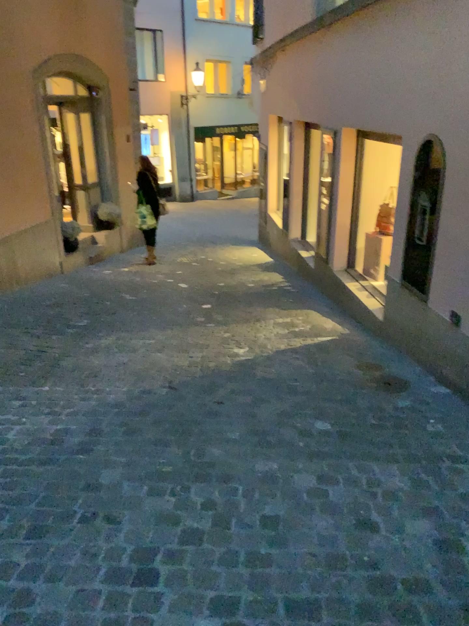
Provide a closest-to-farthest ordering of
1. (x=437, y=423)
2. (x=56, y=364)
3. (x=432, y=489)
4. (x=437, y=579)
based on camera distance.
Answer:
(x=437, y=579), (x=432, y=489), (x=437, y=423), (x=56, y=364)

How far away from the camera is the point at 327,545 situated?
192 centimetres

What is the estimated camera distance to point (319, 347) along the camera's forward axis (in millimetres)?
4137

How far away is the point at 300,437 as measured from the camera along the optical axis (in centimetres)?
272

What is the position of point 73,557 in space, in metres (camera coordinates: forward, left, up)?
(1.90, 0.59, -0.92)

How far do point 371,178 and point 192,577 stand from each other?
328cm

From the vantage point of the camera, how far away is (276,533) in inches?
78.5

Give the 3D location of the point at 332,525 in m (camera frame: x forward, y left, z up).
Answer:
(2.02, -0.39, -0.86)

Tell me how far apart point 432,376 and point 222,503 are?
1956mm

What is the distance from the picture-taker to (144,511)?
2.16 meters

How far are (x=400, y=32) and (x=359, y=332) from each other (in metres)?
2.33

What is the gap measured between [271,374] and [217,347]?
72cm

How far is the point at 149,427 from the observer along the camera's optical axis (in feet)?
9.47

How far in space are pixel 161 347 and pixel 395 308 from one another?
1.91 metres

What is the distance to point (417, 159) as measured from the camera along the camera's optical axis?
348 cm

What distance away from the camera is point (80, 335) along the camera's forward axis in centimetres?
457

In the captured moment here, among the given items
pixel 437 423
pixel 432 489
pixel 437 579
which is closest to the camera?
pixel 437 579

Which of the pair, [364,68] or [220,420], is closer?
[220,420]

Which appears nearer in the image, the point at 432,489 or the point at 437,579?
the point at 437,579

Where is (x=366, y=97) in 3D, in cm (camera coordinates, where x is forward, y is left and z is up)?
(445, -114, 179)

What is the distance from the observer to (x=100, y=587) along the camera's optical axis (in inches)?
69.3

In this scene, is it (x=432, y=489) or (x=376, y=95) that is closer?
(x=432, y=489)

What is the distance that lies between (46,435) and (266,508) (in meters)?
1.35
